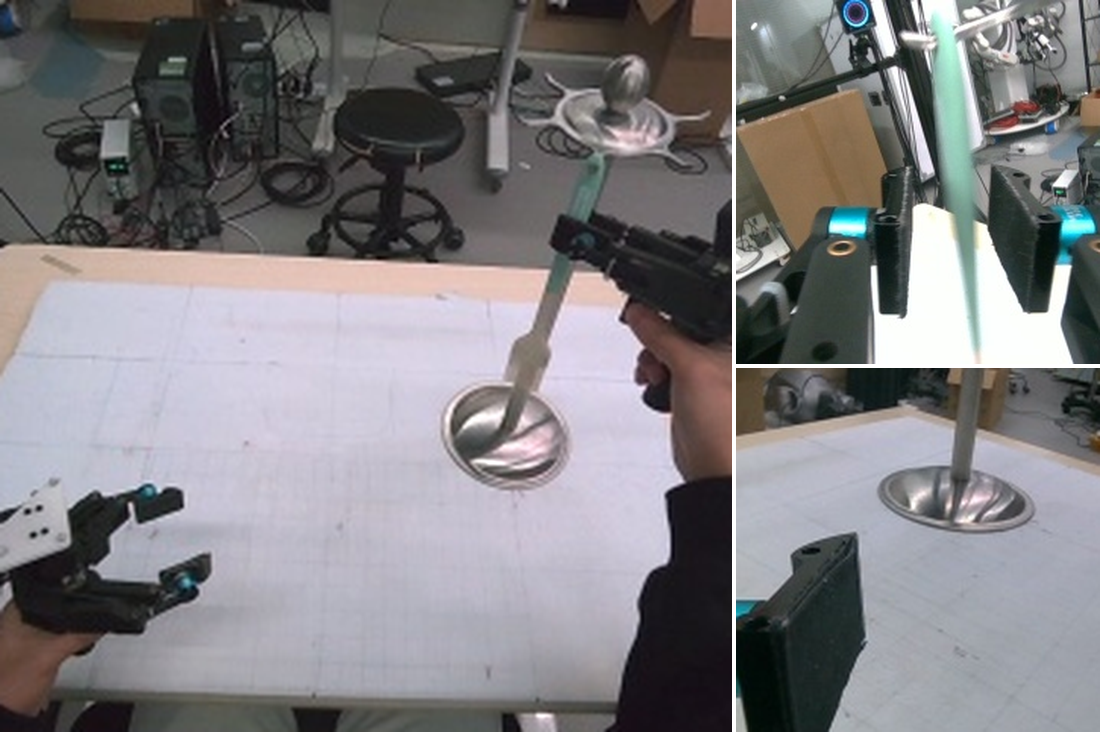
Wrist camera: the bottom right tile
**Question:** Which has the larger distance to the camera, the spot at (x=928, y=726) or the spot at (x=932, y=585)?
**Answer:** The spot at (x=932, y=585).

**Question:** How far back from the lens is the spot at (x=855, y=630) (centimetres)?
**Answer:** ~9.8 cm.

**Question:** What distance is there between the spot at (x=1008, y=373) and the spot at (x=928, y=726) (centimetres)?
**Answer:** ~310.6 cm.

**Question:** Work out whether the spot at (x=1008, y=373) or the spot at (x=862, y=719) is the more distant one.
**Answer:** The spot at (x=1008, y=373).

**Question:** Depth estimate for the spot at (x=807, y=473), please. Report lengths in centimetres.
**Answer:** ~48.6 cm.

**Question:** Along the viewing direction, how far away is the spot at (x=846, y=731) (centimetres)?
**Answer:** ~22.7 cm.

